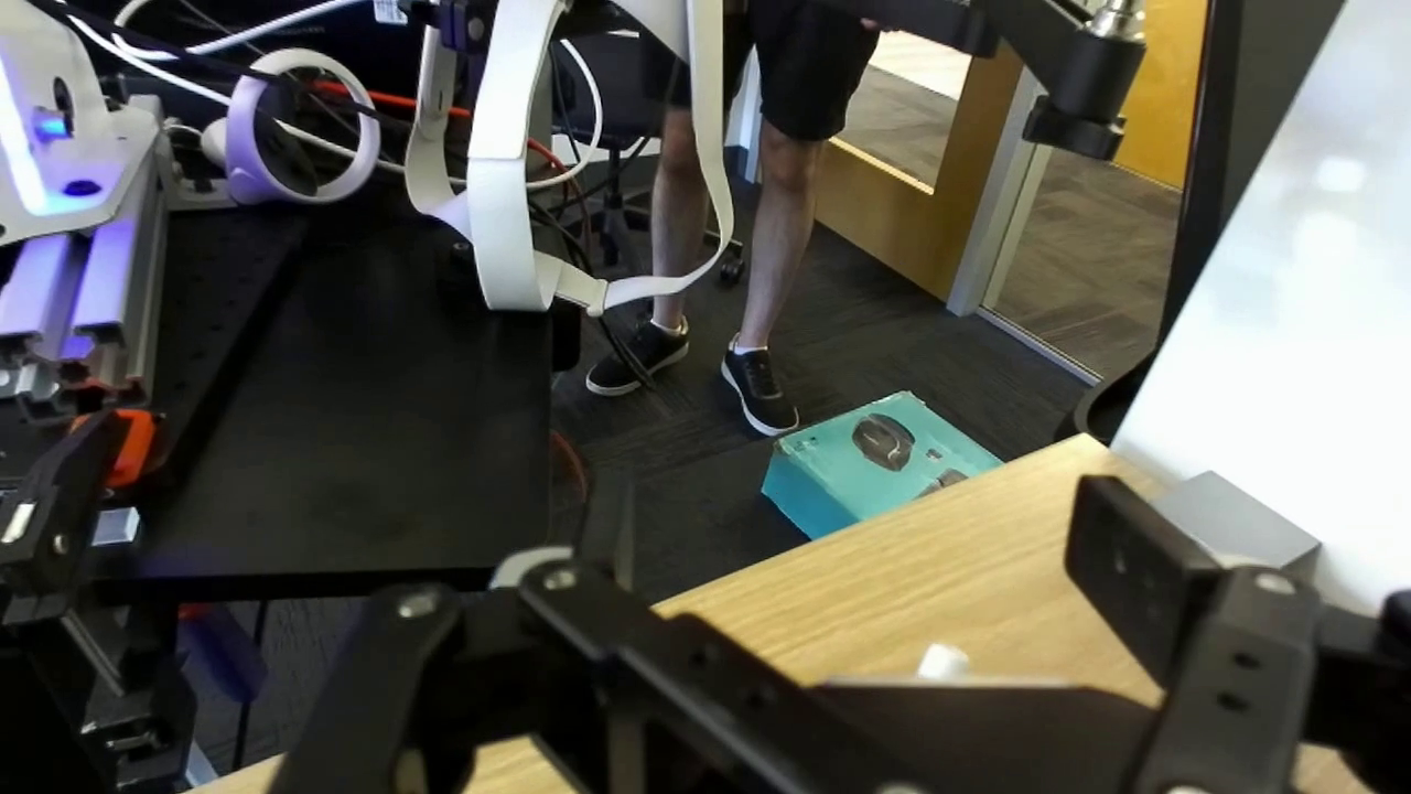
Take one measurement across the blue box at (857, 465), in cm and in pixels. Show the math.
Real size ≈ 17.7 cm
Edges: (770, 499), (954, 428)
Size in pixels = √((954 − 770)² + (499 − 428)²) = 197 px
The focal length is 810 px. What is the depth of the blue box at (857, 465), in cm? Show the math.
Depth = focal length × real size / size in pixels = 810 × 17.7 / 197 = 72.8 cm
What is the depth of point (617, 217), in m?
2.088
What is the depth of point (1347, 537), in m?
0.378
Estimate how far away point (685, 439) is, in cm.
160.9
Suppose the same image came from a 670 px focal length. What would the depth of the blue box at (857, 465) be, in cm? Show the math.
Depth = focal length × real size / size in pixels = 670 × 17.7 / 197 = 60.2 cm
